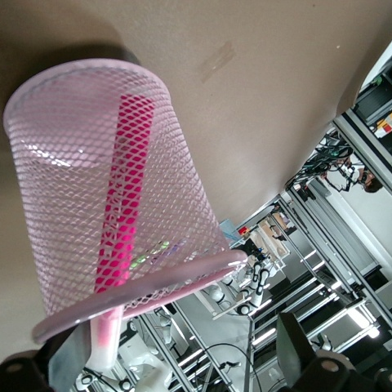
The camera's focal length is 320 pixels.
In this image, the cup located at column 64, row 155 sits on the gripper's left.
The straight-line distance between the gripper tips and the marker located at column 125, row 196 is 8 centimeters.
